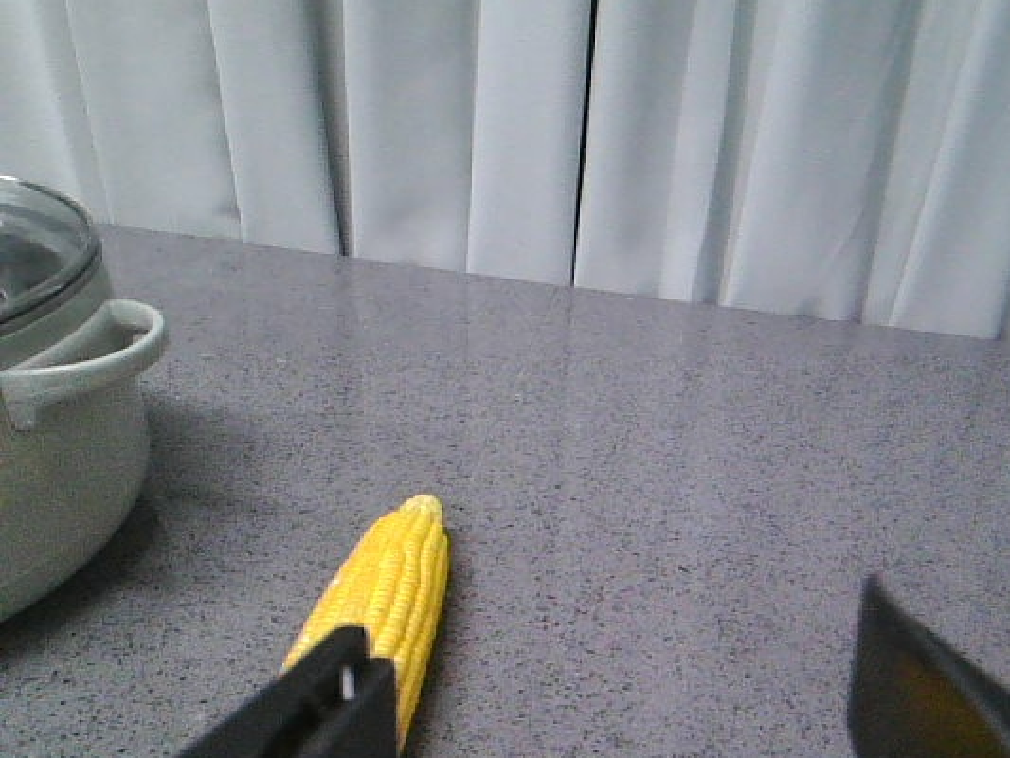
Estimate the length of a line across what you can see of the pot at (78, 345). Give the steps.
Physical size: about 16.4 cm
Opposite edges: (83, 211), (83, 563)
Size in the image = 563 - 211 = 352 px
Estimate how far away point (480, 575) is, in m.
0.457
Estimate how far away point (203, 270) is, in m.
0.750
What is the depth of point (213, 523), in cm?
47.4
